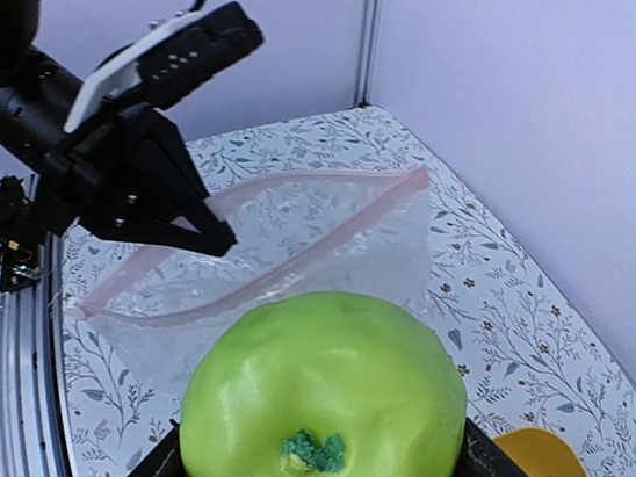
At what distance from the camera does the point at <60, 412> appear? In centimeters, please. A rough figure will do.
It's about 38 centimeters away.
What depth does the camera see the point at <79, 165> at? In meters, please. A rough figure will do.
0.15 meters from the camera.
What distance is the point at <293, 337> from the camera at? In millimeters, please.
Somewhere near 79 millimeters.
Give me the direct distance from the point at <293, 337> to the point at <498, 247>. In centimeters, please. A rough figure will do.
Approximately 59 centimeters.
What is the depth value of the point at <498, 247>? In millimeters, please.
Approximately 593 millimeters.
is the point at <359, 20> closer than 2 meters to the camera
Yes
